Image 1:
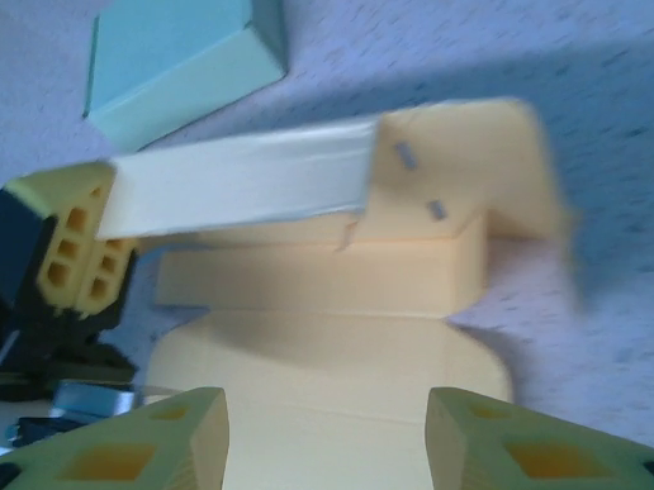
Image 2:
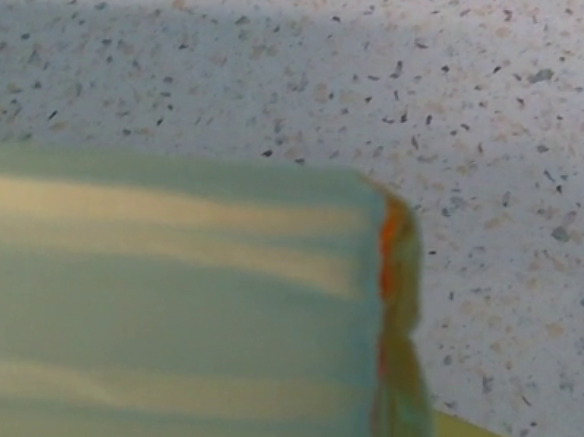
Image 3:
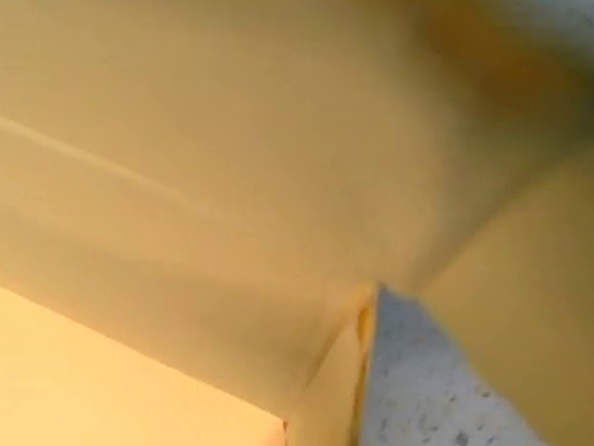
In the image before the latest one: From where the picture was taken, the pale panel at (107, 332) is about 134 mm away.
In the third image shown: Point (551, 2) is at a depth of 242 mm.
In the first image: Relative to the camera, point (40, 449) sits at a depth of 68 mm.
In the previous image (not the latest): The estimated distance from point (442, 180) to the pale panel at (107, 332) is 87 mm.
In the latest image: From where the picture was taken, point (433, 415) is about 210 mm away.
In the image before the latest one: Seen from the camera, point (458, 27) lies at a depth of 154 mm.
